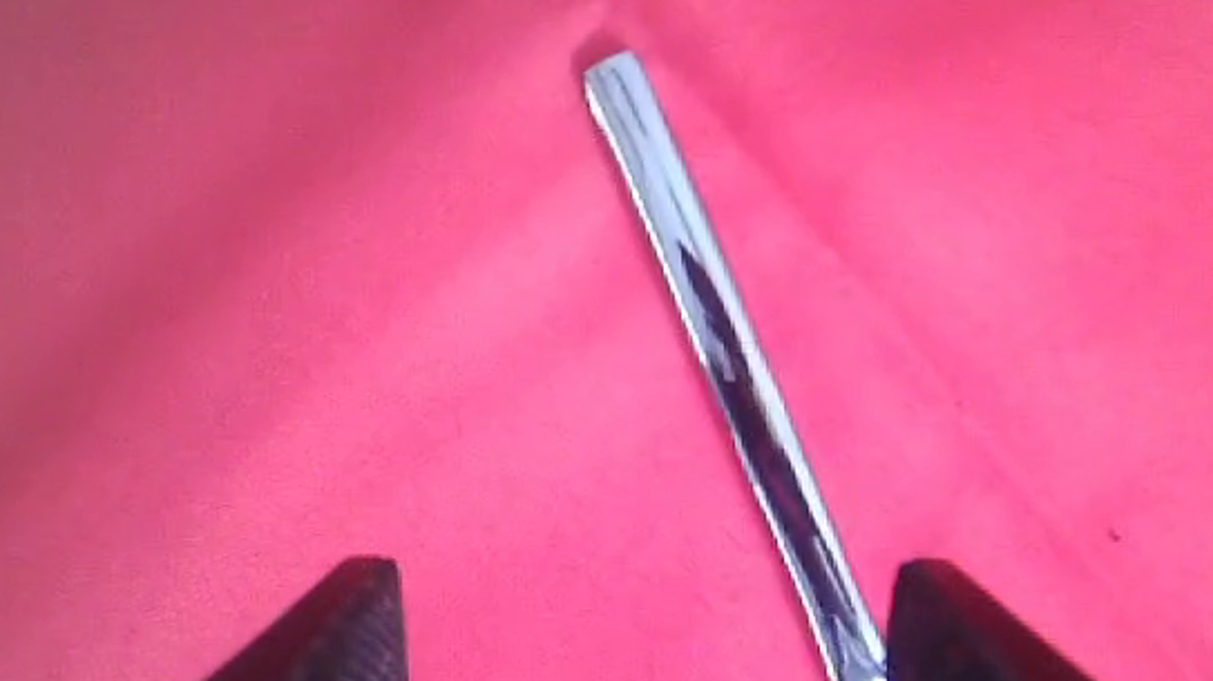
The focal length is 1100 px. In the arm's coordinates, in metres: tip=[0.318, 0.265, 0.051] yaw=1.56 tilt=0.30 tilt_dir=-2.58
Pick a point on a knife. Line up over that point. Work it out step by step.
Knife: at (736, 400)
Going straight down, the gripper lands at: (694, 484)
Offset right in the image ≈ 0.007 m
Offset up in the image ≈ 0.014 m
Image right, in the arm's axes = (cos(yaw), sin(yaw)) = (cos(1.56), sin(1.56)) = (0.011, 1.000)
Image up, in the arm's axes = (-sin(yaw), cos(yaw)) = (-1.000, 0.011)
Move = offset right × image right + offset up × image up = 0.007 × (0.011, 1.000) + 0.014 × (-1.000, 0.011) = (-0.014, 0.007) m
New position = tip + move = (0.318, 0.265) + (-0.014, 0.007) = (0.304, 0.272) m
Length of the move = √((-0.014)² + 0.007²) = 0.016 m
Already lined up (within 0.02 m)? 0.016 < 0.02, so yes
